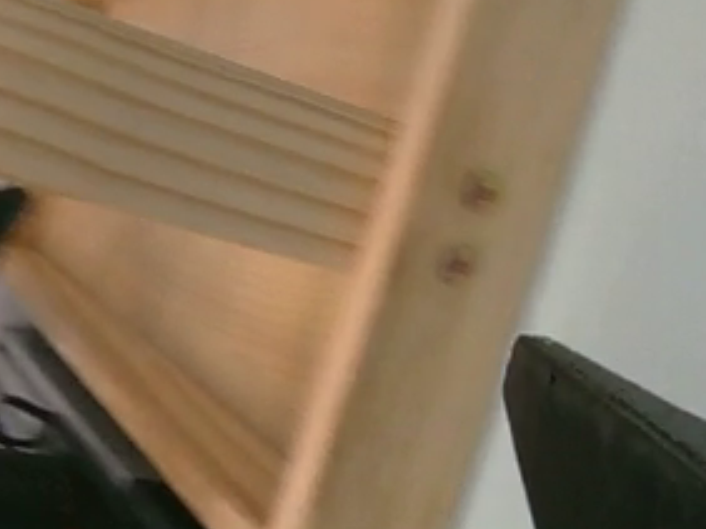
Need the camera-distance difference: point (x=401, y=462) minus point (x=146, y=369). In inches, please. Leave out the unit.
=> -7.9
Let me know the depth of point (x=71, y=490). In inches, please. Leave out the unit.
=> 21.3
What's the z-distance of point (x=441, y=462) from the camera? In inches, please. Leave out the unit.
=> 11.4
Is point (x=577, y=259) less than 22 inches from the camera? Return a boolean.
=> true
